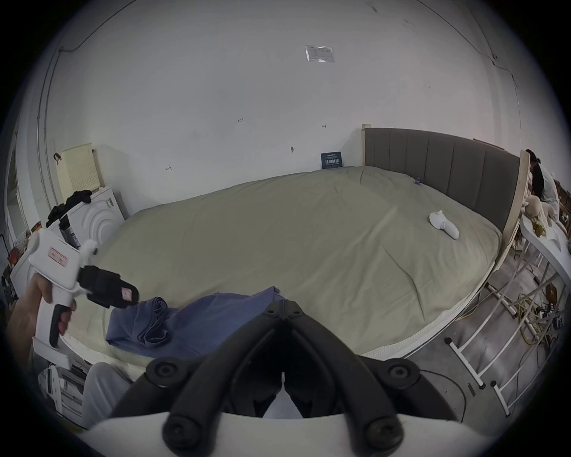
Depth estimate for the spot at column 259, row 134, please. 109.4 cm
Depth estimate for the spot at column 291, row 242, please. 47.5 cm
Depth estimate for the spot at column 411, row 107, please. 106.2 cm
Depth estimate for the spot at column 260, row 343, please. 6.4 cm
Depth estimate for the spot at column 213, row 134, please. 103.3 cm
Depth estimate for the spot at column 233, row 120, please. 101.2 cm
